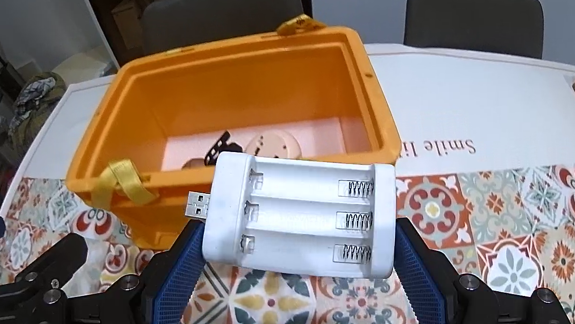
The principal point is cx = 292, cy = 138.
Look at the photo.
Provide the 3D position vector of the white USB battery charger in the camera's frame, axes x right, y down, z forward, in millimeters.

(-8, 27, 114)

